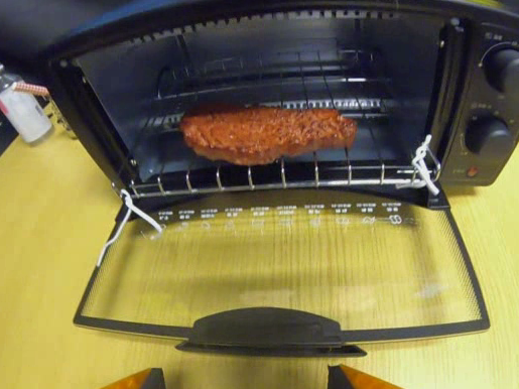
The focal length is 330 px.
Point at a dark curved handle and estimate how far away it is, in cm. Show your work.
Pixel: (272, 333)
Edges: (187, 332), (342, 332)
Size in the image = 342 - 187 = 155 px
Real size ~ 10.7 cm
Distance = focal length * real size / size in the image = 330 * 10.7 / 155 = 22.8 cm
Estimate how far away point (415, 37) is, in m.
0.163
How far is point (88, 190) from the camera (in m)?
0.364
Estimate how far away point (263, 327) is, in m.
0.214
